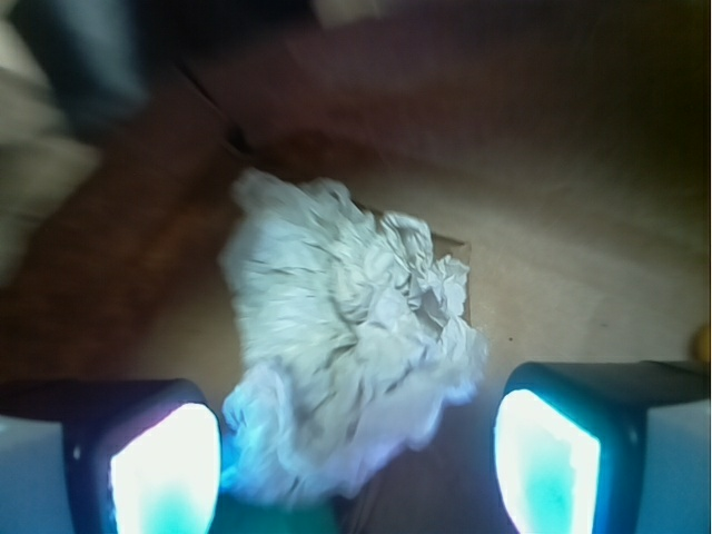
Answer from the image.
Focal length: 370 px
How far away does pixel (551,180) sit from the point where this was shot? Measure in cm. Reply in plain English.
Estimated at 10.5 centimetres.

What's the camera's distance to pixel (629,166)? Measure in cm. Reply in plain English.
It's about 9.3 centimetres away.

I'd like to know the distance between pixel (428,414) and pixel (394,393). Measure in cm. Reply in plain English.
Roughly 0.8 centimetres in a straight line.

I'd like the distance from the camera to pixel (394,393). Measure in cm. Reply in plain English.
Around 7.0 centimetres.

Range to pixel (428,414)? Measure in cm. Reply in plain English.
Somewhere near 6.9 centimetres.

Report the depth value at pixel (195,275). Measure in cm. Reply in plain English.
About 12.9 centimetres from the camera.

